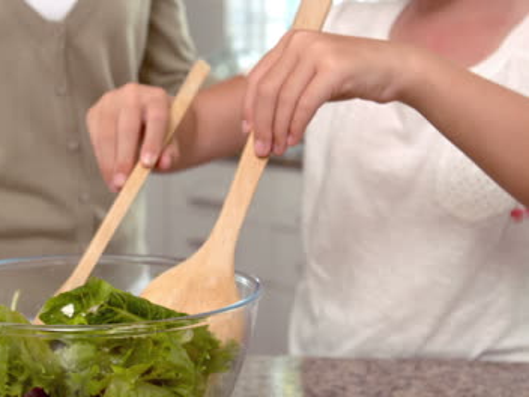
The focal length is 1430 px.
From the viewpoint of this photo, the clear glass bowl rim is 104.8 centimeters away.
